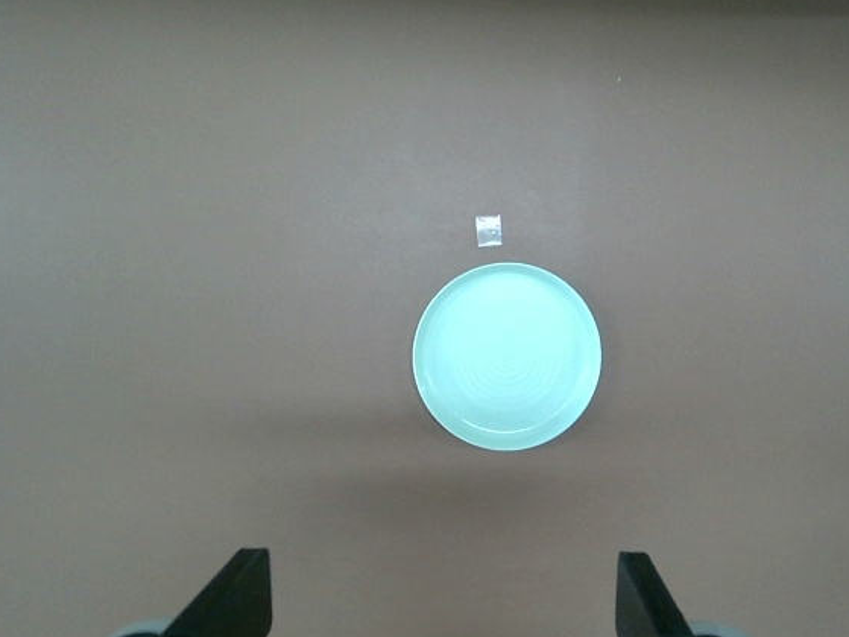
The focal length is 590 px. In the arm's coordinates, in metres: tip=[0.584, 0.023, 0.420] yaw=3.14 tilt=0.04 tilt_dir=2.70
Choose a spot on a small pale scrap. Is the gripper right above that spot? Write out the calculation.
Small pale scrap: at (486, 230)
Going straight down, the gripper lands at: (456, 360)
Gap right in the picture ~ 0.033 m
Gap up in the picture ~ 0.127 m
Picture right, in the arm's axes = (cos(yaw), sin(yaw)) = (cos(3.14), sin(3.14)) = (-1.000, 0.002)
Picture up, in the arm's axes = (-sin(yaw), cos(yaw)) = (-0.002, -1.000)
Move = gap right * picture right + gap up * picture up = 0.033 * (-1.000, 0.002) + 0.127 * (-0.002, -1.000) = (-0.033, -0.127) m
Target = tip + move = (0.584, 0.023) + (-0.033, -0.127) = (0.551, -0.104) m
Length of the move = sqrt((-0.033)**2 + (-0.127)**2) = 0.131 m
Lined up (within 0.02 m)? 0.131 >= 0.02, so no
